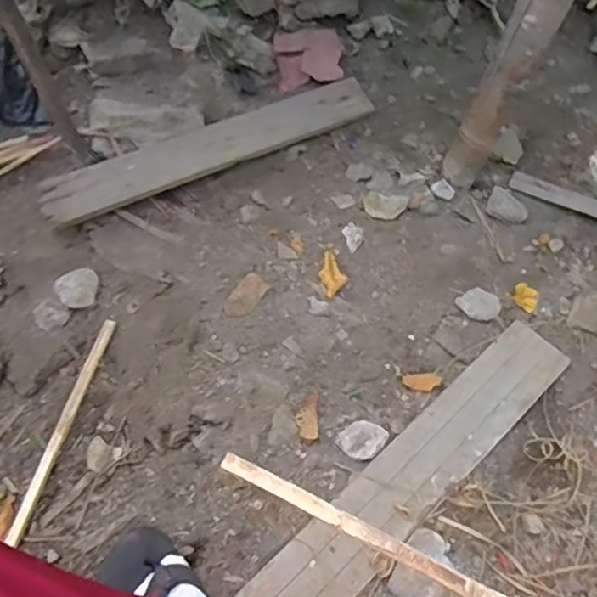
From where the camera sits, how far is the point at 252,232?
40.22 inches

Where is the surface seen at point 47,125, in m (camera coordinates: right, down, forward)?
(-0.447, -0.309, 1.141)

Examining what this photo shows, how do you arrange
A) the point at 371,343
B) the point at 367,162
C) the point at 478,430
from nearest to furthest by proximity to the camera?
the point at 478,430, the point at 371,343, the point at 367,162

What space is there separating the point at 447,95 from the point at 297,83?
0.945 ft

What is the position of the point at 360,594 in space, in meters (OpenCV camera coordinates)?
(0.081, 0.386, 0.744)

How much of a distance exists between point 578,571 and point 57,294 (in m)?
0.85

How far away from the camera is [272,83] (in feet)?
3.81

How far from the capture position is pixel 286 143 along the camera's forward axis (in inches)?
43.18

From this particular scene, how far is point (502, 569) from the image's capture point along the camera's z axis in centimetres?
73.8

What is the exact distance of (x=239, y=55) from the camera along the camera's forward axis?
1172 mm

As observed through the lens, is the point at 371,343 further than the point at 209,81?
No

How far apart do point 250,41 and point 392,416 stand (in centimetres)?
77.0

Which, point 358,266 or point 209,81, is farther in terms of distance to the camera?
point 209,81

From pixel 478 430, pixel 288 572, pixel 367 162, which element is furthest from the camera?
pixel 367 162

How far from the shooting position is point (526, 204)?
1.02 m

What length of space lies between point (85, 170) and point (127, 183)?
0.07 m

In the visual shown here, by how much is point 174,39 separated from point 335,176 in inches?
16.32

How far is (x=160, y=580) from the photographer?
73.1cm

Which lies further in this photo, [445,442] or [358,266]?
[358,266]

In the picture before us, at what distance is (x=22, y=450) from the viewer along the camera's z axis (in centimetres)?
88.6

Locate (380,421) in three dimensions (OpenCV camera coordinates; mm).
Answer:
(125, 185, 868)

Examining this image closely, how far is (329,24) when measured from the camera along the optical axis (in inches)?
47.08

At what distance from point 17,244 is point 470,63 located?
0.88 meters
